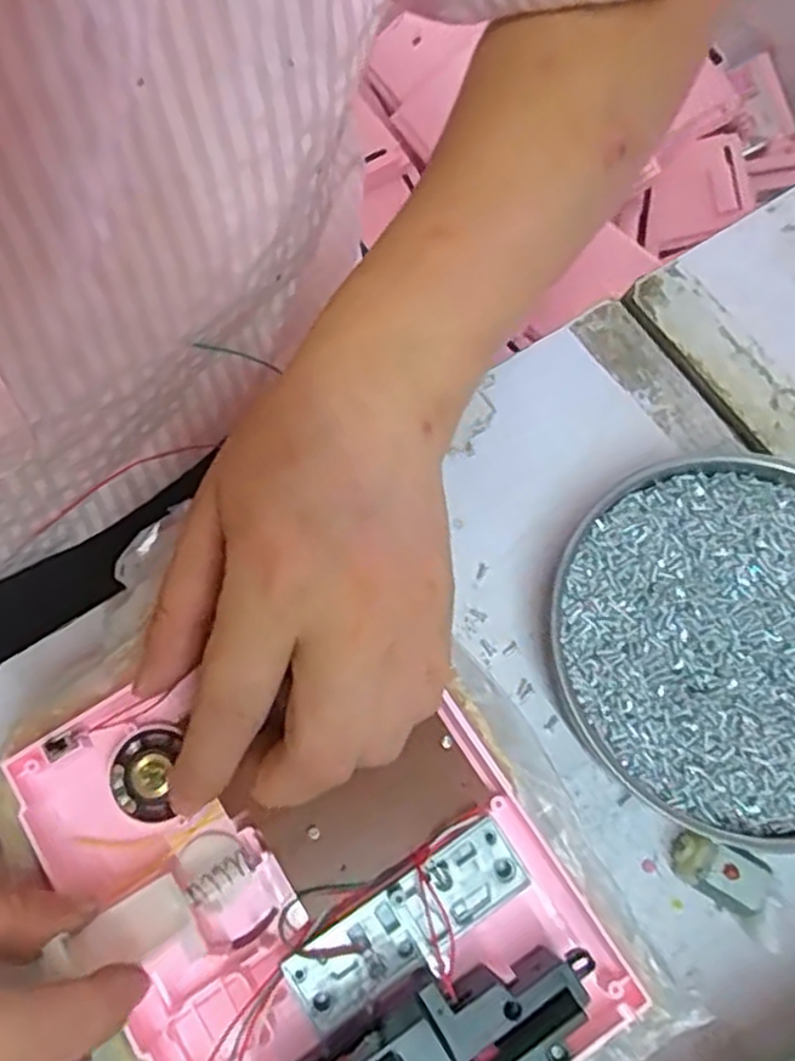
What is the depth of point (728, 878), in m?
0.264
